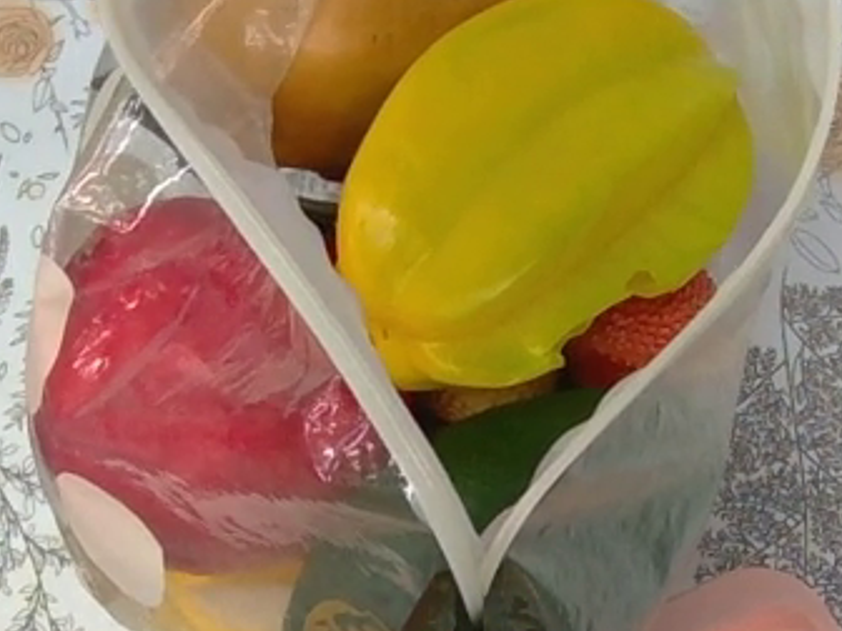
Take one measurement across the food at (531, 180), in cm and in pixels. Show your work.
True span ≈ 5.1 cm
Endpoints: (439, 43), (616, 305)
Span in the image = √((616 - 439)² + (305 - 43)²) = 316 px
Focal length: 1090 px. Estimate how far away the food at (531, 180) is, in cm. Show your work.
Depth = focal length · true span / span in the image = 1090 · 5.1 / 316 = 17.6 cm
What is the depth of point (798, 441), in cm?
35.1
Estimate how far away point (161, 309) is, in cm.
17.7
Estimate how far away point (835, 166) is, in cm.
36.7
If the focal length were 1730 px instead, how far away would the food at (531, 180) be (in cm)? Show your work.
Depth = focal length · true span / span in the image = 1730 · 5.1 / 316 = 27.9 cm
